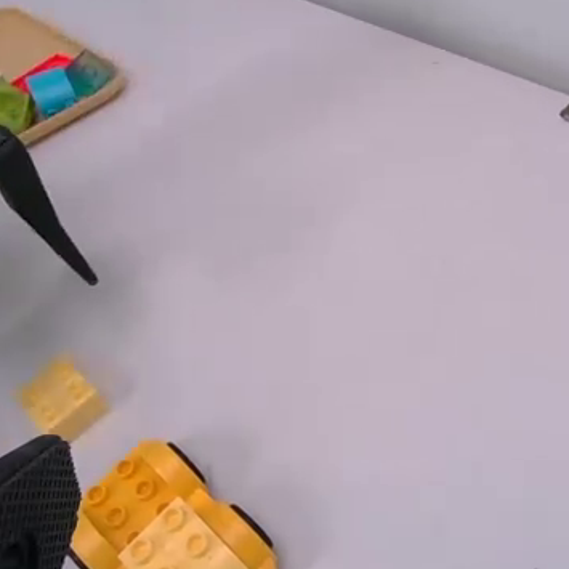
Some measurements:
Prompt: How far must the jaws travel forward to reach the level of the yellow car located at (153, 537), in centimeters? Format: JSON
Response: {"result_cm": 10.6}

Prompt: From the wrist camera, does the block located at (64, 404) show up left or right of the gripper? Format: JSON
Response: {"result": "left"}

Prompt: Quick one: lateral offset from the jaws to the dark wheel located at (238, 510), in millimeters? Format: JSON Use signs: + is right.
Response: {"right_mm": -60}

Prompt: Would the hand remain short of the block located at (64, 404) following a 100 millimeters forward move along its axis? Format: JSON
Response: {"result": true}

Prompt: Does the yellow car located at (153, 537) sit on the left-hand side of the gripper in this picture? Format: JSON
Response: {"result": true}

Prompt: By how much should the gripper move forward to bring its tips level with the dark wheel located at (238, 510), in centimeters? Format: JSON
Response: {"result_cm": 12.5}

